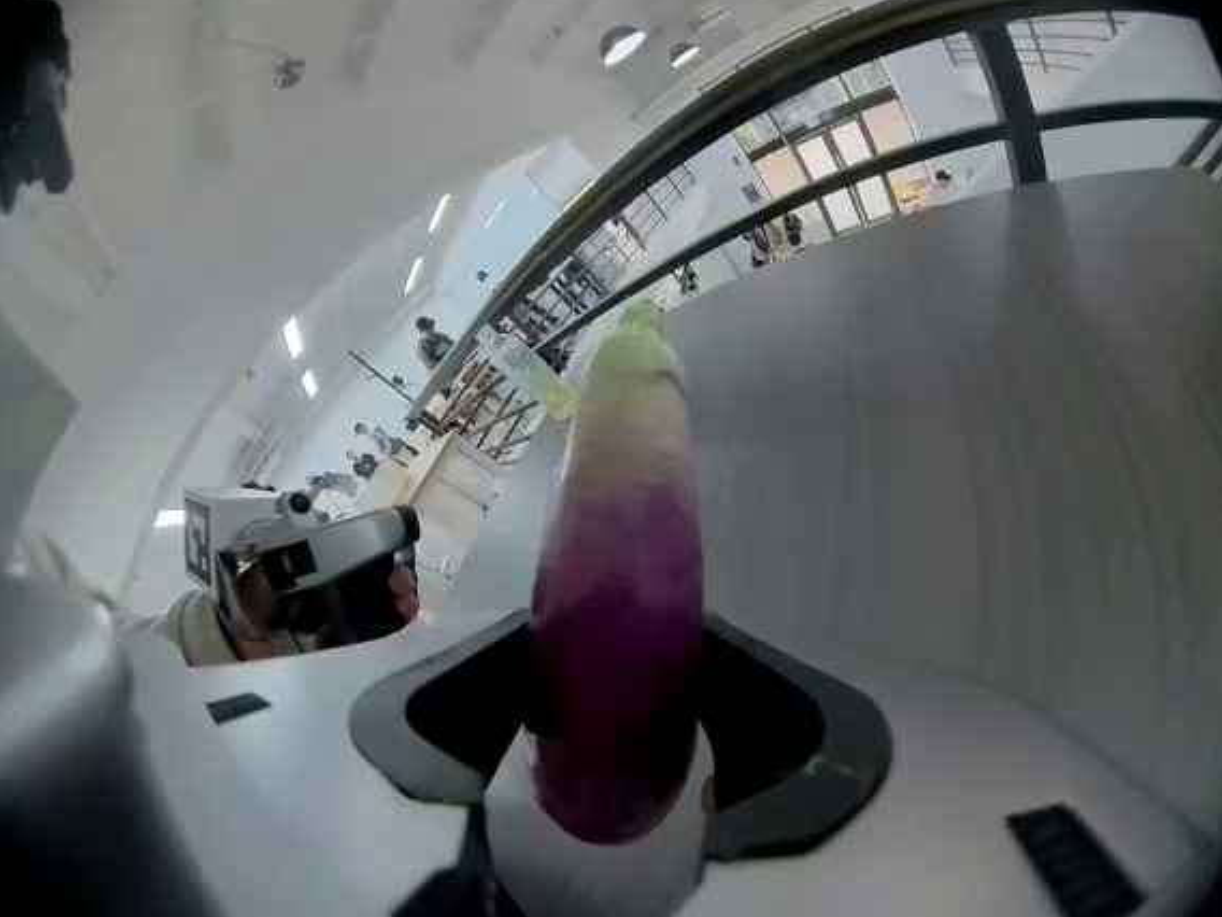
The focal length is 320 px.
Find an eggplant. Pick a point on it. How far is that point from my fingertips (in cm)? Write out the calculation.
Where the fingertips would meet: pixel (597, 605), depth ≈ 10.7 cm
Eggplant: pixel (618, 586), depth ≈ 6.9 cm
Ahead = object depth - fingertip depth = 6.9 - 10.7 = -3.8 cm
Right of the fingertips ≈ 0.7 cm
Down from the fingertips ≈ -2.3 cm
Total distance = √(ahead² + right² + down²) = √((-3.8)² + 0.7² + (-2.3)²) = 4.5 cm
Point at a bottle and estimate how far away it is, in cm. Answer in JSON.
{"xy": [508, 351], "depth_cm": 50.6}
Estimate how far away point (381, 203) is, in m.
2.089
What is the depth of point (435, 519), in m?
1.702
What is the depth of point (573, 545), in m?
0.073
